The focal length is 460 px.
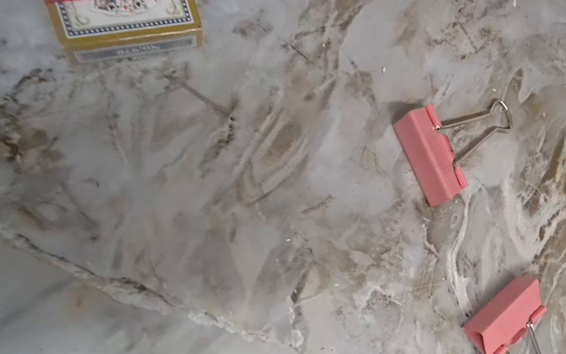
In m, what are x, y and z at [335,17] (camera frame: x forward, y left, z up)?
(0.277, -0.032, 0.080)

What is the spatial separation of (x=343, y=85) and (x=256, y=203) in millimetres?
80

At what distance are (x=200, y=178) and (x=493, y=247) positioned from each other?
0.567 feet

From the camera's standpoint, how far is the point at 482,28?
295mm

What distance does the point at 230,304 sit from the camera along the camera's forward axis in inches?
9.27

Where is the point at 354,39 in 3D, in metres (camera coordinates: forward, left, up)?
(0.277, -0.043, 0.070)

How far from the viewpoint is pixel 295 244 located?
0.247m

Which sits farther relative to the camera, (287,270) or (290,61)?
(290,61)

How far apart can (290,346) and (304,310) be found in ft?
0.061

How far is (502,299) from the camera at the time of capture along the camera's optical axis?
0.249 meters

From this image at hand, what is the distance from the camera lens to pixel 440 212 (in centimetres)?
26.5

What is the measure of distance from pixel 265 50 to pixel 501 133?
5.87 inches

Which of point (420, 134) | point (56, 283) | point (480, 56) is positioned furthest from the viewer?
point (480, 56)

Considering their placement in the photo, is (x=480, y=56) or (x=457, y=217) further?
(x=480, y=56)

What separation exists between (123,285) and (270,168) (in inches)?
3.43

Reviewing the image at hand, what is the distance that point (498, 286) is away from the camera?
261 millimetres

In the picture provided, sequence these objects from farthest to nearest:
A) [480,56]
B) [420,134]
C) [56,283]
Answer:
[480,56] > [420,134] > [56,283]

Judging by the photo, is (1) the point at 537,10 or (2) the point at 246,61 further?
(1) the point at 537,10

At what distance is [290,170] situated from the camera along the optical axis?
255 mm

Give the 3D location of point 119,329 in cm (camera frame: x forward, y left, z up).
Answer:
(22.6, 7.3, -6.7)

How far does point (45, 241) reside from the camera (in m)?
0.230

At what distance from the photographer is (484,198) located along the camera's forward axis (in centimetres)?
27.2

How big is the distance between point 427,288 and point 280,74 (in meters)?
0.137
